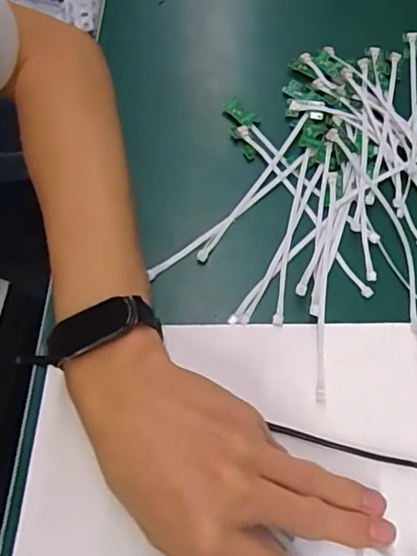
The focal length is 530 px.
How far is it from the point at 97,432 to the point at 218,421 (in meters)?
0.063

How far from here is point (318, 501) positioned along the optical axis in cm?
30.3

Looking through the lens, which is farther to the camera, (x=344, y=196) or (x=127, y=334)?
(x=344, y=196)

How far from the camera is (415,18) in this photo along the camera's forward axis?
43.4 cm

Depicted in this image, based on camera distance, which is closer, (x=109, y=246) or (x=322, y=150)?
(x=109, y=246)

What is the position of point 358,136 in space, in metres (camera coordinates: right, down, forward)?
(0.118, -0.111, 0.394)

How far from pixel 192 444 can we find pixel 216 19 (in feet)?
1.158

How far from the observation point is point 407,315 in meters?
0.356

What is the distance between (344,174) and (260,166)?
0.216ft

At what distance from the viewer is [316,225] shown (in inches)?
15.04

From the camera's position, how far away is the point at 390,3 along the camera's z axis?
449 millimetres

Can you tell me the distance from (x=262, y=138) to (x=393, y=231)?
0.409 feet

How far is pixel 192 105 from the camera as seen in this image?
444 millimetres

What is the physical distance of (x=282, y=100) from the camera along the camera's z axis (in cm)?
41.5

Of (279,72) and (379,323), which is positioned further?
(279,72)

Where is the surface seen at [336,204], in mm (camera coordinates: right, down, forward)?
(94, -54, 379)

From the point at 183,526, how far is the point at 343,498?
0.295ft

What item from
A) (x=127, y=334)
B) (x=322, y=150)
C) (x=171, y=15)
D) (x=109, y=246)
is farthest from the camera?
(x=171, y=15)

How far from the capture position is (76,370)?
0.311m

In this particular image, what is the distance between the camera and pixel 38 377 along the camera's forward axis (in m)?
0.361

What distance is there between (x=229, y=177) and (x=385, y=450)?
21.1 cm

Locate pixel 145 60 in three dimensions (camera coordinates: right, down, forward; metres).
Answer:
(-0.061, -0.207, 0.485)

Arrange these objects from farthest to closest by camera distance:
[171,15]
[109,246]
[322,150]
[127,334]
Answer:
[171,15]
[322,150]
[109,246]
[127,334]
